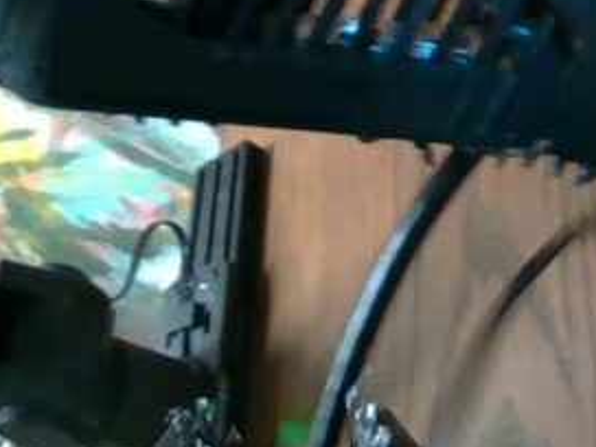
farthest of point (x=522, y=244) and point (x=476, y=16)	Point (x=522, y=244)
point (x=108, y=325) depth estimate	14.9in
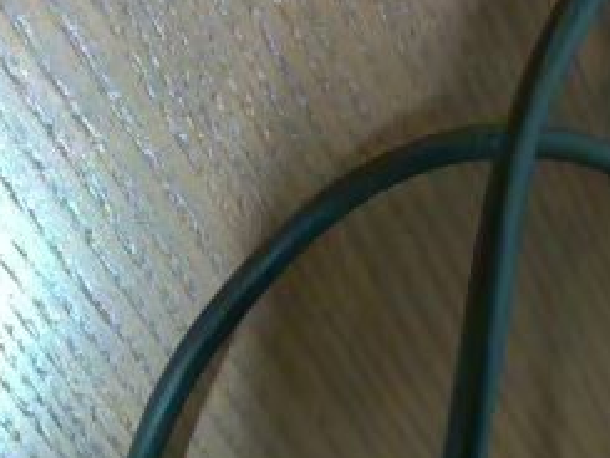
point (x=185, y=140) depth estimate	5.2in
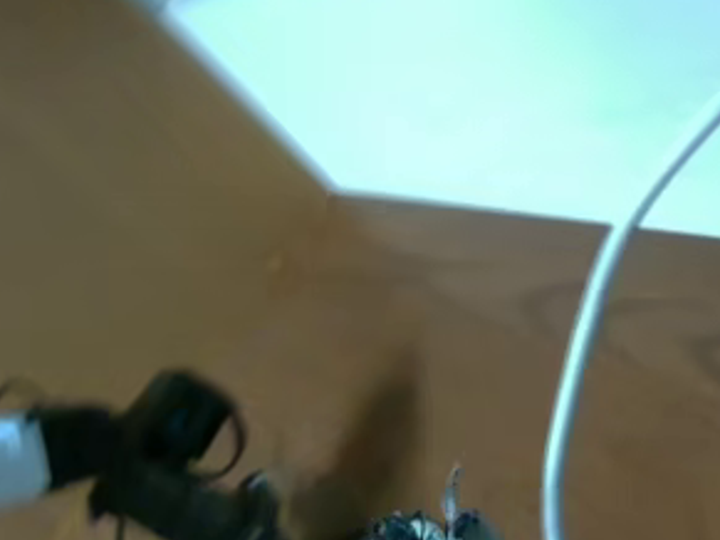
point (x=357, y=466) depth estimate	31.1in
